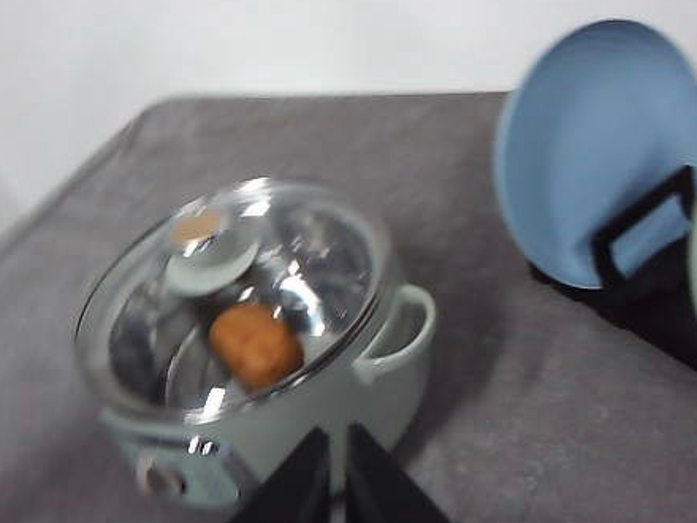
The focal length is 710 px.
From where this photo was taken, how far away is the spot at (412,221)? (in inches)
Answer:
29 inches
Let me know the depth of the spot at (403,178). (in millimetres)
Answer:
792 millimetres
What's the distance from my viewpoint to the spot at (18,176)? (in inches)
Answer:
64 inches
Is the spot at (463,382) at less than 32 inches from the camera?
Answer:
yes
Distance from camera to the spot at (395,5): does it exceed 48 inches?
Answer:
no
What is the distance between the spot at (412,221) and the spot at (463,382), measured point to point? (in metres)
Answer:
0.22 metres
